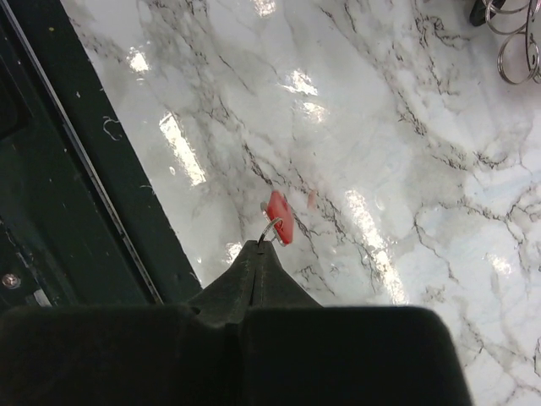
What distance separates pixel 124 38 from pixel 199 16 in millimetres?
48

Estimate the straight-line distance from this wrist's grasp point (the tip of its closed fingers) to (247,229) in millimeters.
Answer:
70

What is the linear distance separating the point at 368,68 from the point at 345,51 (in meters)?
0.02

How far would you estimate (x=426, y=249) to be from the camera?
21.9 centimetres

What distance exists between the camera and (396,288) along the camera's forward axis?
0.732 feet

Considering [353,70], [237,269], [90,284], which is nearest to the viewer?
[237,269]

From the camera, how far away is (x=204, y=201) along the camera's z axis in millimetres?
216

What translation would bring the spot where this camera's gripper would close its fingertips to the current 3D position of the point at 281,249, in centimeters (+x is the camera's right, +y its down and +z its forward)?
(1.2, 1.0, 7.1)

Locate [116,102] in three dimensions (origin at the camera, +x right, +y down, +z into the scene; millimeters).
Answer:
(-99, -64, 207)

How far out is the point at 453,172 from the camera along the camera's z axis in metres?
0.21

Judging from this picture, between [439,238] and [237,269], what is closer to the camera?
[237,269]

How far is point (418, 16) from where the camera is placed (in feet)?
0.65

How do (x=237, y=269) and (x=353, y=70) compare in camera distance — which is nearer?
(x=237, y=269)

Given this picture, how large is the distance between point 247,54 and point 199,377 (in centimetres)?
19.5

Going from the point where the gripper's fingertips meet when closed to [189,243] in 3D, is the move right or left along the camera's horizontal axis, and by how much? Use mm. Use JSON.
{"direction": "left", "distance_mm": 49}

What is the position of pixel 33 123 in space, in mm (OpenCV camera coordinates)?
(-154, -52, 211)

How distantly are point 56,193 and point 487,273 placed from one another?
0.29 metres

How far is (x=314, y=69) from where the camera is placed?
0.20m

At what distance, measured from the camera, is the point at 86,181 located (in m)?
0.22

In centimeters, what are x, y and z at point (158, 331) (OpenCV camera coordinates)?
(-1.1, 1.3, 3.3)

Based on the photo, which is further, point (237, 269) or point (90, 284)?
point (90, 284)

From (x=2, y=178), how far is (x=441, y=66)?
0.946ft

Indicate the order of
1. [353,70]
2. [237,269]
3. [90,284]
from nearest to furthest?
1. [237,269]
2. [353,70]
3. [90,284]

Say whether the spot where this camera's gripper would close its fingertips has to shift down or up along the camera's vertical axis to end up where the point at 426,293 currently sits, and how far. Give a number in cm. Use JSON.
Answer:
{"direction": "down", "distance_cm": 4.1}

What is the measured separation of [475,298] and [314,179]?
0.14 metres

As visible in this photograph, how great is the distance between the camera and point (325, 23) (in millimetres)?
199

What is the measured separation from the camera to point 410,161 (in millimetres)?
211
